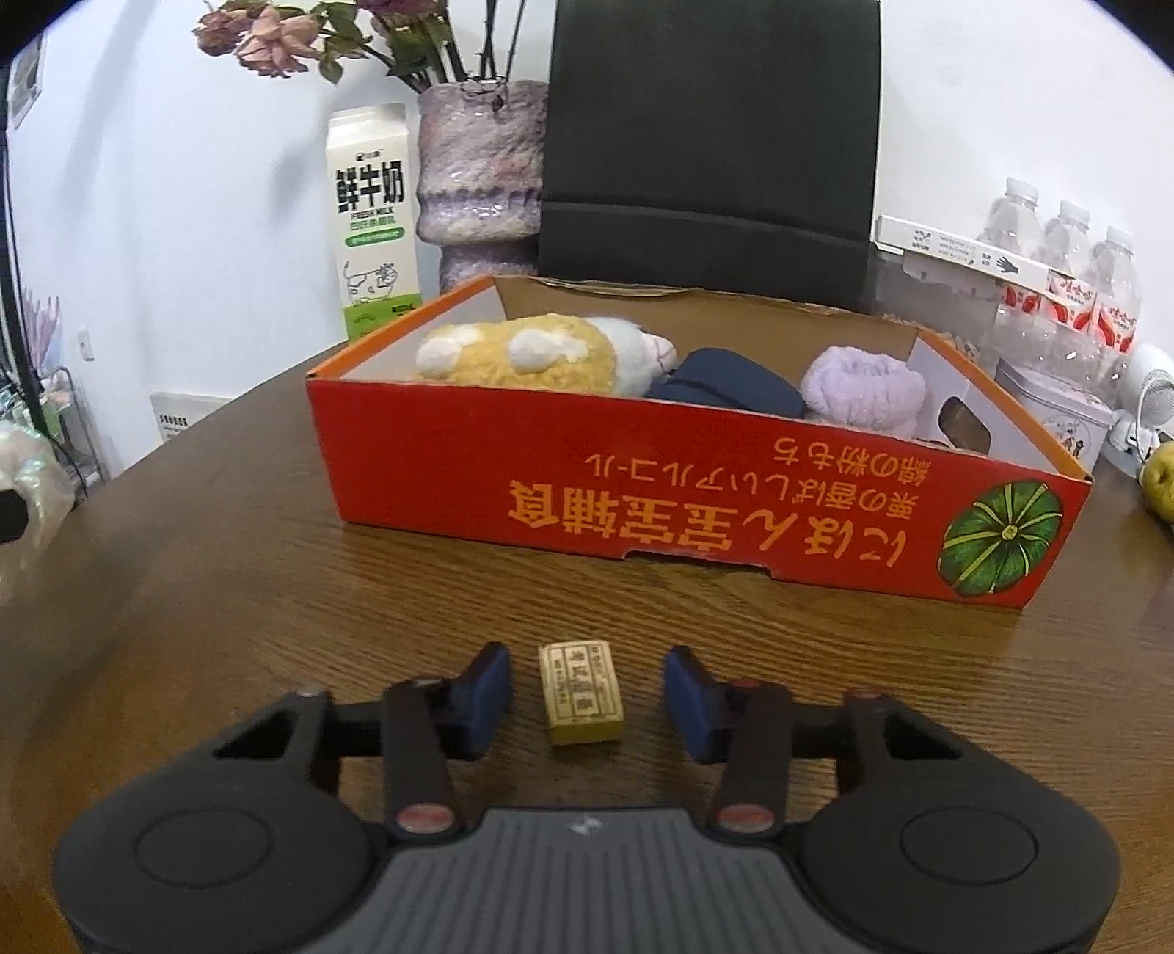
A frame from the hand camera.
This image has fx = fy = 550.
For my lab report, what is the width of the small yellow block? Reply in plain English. Just about 22 mm.
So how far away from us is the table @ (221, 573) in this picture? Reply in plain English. The depth is 205 mm.
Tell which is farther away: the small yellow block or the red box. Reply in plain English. My answer is the red box.
